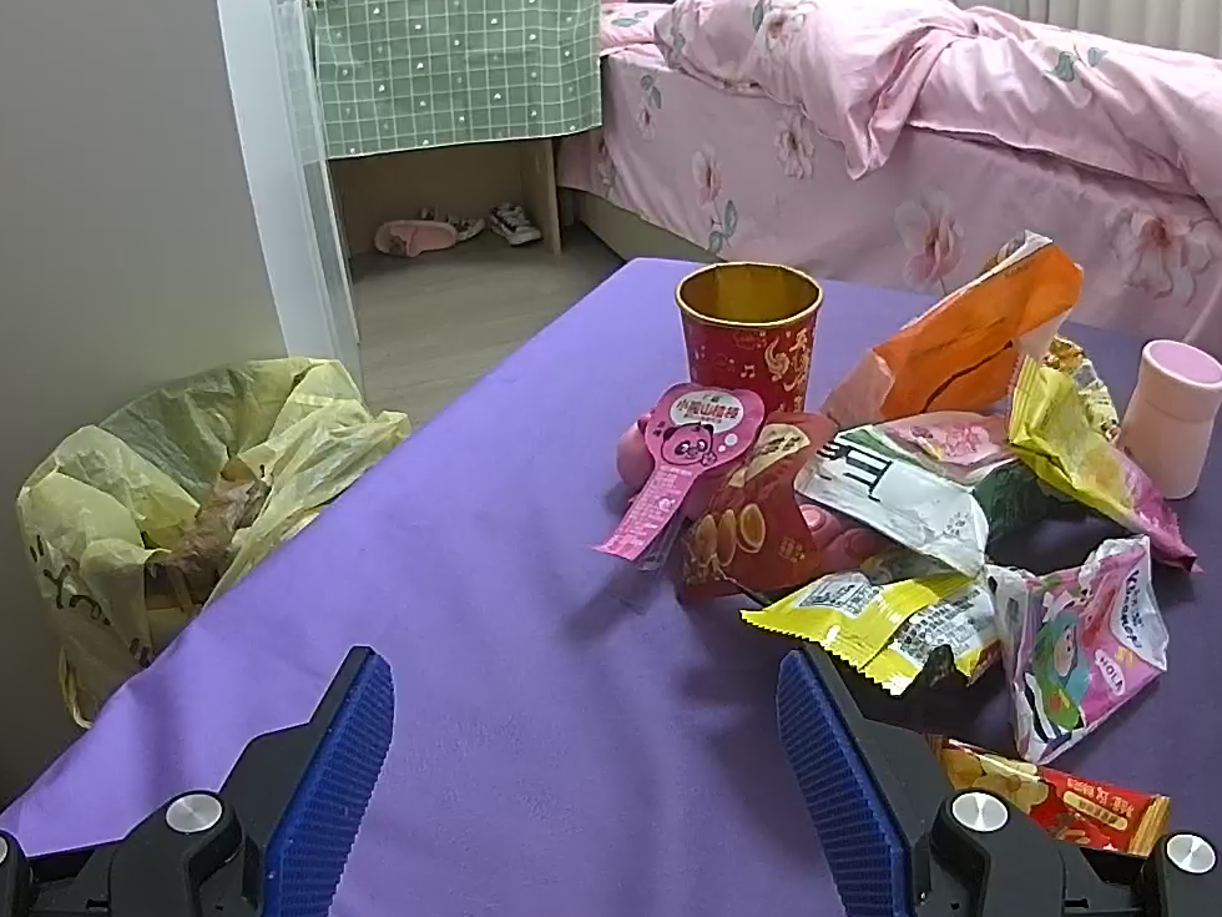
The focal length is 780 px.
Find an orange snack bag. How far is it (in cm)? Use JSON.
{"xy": [954, 358], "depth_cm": 29.8}
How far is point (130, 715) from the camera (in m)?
0.27
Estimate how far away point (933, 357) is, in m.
0.29
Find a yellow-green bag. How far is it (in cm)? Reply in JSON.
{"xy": [157, 504], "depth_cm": 42.4}
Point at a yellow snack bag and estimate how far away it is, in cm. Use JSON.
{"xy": [836, 611], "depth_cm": 21.9}
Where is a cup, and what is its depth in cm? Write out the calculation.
Pixel: (746, 353)
Edge pixels: (683, 325), (812, 345)
Size in pixels = √((812 − 683)² + (345 − 325)²) = 131 px
True size ≈ 5.8 cm
Depth = focal length × true size ÷ size in pixels = 780 × 5.8 ÷ 131 = 34.5 cm
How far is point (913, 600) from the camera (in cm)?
21.6
